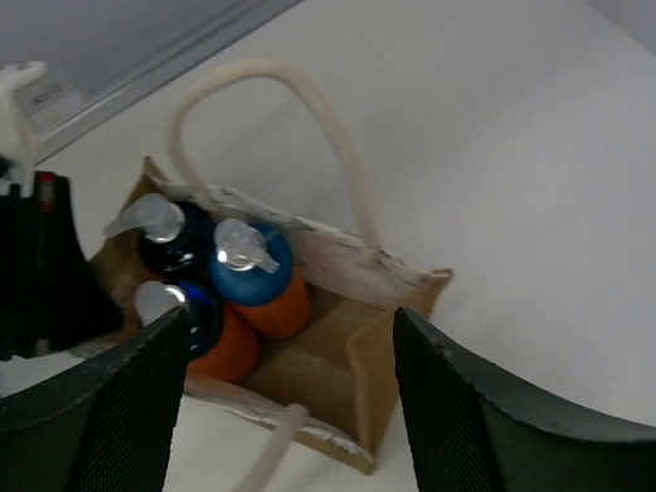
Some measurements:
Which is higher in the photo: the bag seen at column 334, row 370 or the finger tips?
the finger tips
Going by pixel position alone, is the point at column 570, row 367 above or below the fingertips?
below
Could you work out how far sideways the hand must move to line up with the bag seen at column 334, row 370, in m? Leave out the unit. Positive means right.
0.032
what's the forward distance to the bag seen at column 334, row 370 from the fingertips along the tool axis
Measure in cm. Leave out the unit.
11.1
